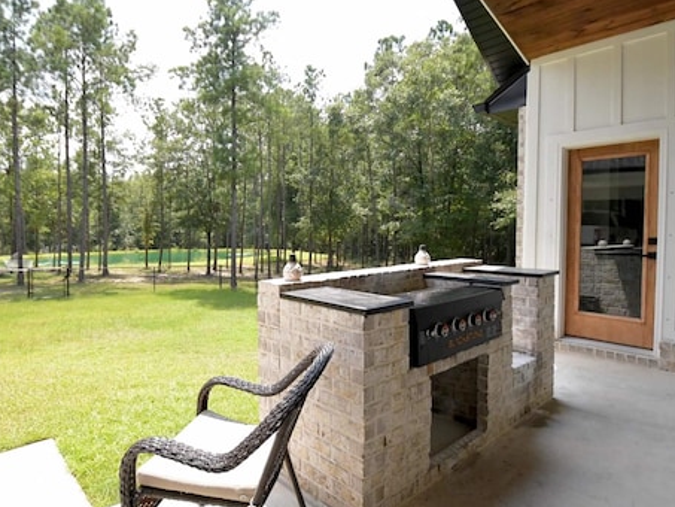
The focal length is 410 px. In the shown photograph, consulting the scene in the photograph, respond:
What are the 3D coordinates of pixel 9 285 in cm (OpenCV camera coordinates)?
(-1056, 104, 1199)

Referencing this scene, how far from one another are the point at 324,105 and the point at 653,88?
610 inches

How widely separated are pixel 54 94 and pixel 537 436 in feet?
55.1

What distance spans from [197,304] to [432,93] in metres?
10.1

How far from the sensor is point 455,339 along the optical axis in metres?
2.18

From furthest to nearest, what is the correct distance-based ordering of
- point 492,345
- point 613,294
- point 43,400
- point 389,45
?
point 389,45, point 613,294, point 43,400, point 492,345

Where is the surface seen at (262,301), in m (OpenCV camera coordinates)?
(-0.41, 0.26, 2.20)

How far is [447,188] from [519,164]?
29.6ft

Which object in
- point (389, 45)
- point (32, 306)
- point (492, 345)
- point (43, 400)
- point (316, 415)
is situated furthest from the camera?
point (389, 45)

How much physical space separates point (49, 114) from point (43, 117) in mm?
434

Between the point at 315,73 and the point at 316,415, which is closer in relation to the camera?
the point at 316,415

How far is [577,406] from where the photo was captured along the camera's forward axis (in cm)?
324

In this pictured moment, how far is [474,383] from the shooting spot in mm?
2689

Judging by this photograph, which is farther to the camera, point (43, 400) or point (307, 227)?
point (307, 227)

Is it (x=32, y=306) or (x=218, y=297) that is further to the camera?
(x=218, y=297)

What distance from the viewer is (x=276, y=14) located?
13.1 m

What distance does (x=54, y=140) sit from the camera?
15105 millimetres

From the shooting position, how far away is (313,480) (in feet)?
6.49

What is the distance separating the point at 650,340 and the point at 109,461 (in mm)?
4812

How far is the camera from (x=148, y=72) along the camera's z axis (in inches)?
591

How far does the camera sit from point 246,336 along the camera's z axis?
21.4 feet

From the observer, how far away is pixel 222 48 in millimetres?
12568

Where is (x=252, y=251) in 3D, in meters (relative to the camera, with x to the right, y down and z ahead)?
(-5.49, -0.17, 25.58)
